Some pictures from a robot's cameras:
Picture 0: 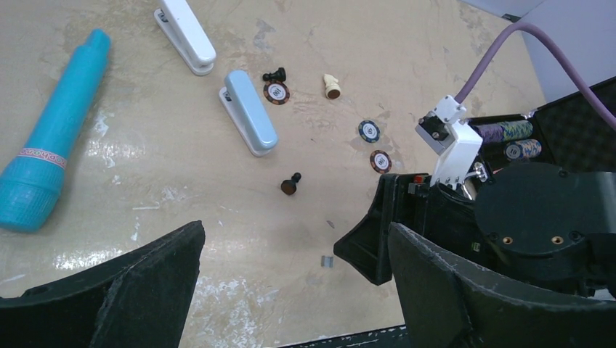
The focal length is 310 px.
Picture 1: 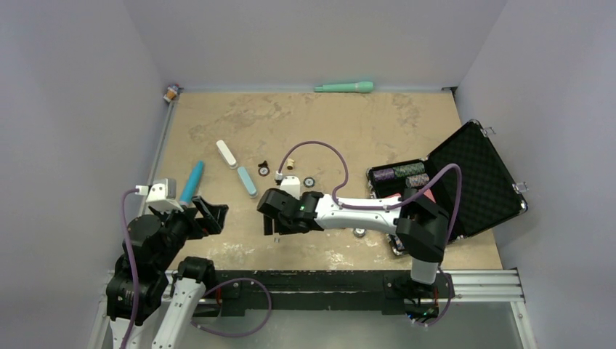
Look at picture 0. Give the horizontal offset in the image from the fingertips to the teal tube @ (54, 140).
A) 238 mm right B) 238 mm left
B)
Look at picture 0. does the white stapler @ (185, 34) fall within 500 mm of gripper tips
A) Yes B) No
A)
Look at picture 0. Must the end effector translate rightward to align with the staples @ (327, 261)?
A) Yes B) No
A)
